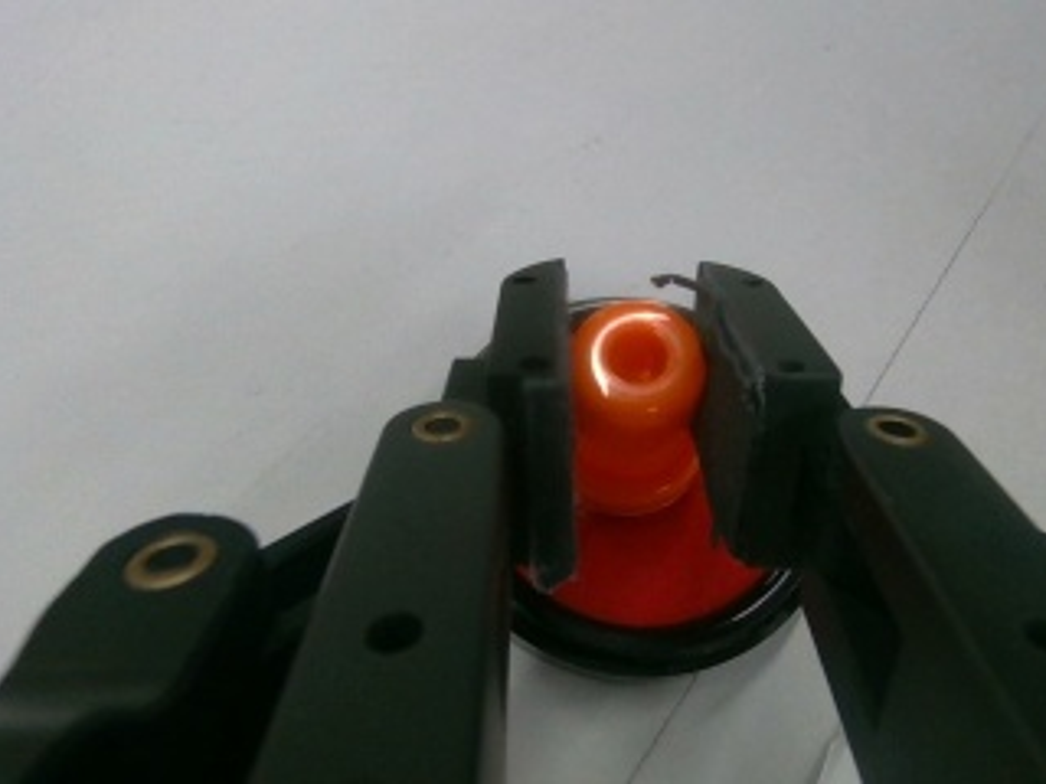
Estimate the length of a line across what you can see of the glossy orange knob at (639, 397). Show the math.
True span ≈ 3.1 cm
Opposite edges: (639, 302), (639, 514)
Apparent span = 514 − 302 = 212 px
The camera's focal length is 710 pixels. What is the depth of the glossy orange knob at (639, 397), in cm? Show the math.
Distance from the camera = focal length × true span / apparent span = 710 × 3.1 / 212 = 10.4 cm
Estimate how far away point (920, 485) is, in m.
0.066
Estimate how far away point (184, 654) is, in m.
0.050
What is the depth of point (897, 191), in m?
0.175
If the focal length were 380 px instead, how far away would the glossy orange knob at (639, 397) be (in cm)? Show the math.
Distance from the camera = focal length × true span / apparent span = 380 × 3.1 / 212 = 5.6 cm
